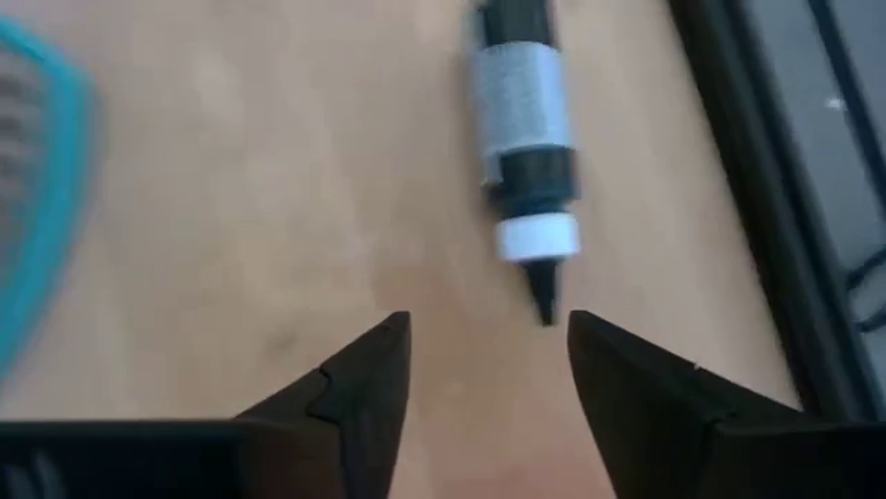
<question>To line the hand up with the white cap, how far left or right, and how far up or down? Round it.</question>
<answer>Needs 2 centimeters to the right and 1 centimeter up to point at the white cap.</answer>
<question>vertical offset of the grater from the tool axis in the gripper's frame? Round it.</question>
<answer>5 centimeters up.</answer>
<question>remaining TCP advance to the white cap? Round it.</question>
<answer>Close to 5 centimeters.</answer>
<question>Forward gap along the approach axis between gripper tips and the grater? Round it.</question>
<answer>About 7 centimeters, forward only.</answer>
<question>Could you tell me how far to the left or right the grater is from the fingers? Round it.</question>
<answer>15 centimeters to the left, roughly.</answer>
